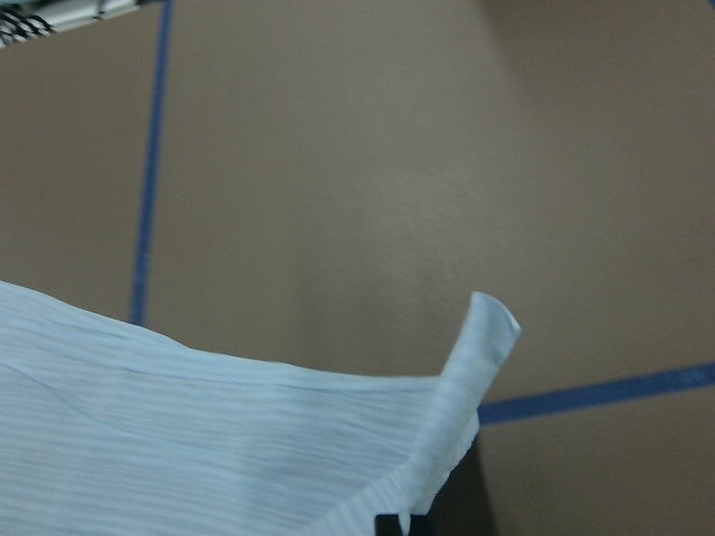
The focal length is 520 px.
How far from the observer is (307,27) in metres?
0.41

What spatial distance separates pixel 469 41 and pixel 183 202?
0.745 ft

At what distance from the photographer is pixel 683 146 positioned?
29.0cm

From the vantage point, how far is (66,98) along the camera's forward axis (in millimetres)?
423

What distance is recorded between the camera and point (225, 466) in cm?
25.4

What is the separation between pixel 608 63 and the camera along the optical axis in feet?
1.08

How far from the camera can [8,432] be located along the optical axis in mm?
287

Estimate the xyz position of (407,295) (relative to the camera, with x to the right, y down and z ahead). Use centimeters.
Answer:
(2.6, 1.6, 28.0)

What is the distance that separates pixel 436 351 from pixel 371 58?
0.23 m

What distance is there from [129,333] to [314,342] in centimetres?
11.4

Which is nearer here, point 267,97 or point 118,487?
point 118,487

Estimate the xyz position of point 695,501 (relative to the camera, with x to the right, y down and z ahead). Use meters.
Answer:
(0.138, 0.097, 0.210)

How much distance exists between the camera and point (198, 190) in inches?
13.65

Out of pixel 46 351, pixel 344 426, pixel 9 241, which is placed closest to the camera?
pixel 344 426

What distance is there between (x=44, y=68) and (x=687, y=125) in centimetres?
49.8

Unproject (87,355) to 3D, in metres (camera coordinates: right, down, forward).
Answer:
(-0.158, 0.052, 0.301)

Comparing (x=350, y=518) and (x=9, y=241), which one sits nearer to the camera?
(x=350, y=518)

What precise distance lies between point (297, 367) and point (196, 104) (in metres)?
0.23

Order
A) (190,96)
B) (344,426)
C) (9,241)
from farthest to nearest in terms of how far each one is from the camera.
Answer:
1. (190,96)
2. (9,241)
3. (344,426)

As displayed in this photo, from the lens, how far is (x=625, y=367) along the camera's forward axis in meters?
0.24

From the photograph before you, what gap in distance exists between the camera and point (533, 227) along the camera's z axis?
28.5cm

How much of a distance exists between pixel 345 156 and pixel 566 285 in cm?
15.7

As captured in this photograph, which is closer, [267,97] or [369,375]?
[369,375]
